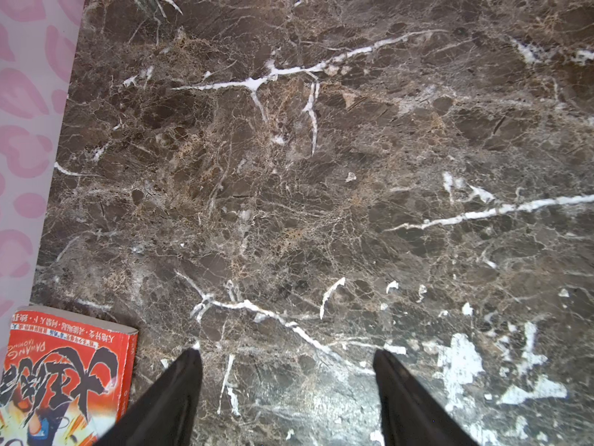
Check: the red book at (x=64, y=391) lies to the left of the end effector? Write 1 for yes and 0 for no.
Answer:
1
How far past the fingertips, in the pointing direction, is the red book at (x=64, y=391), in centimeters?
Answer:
9.7 cm in the pointing direction.
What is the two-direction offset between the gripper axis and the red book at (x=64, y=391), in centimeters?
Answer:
The gripper should go 23.3 cm to the left and 17.9 cm down.
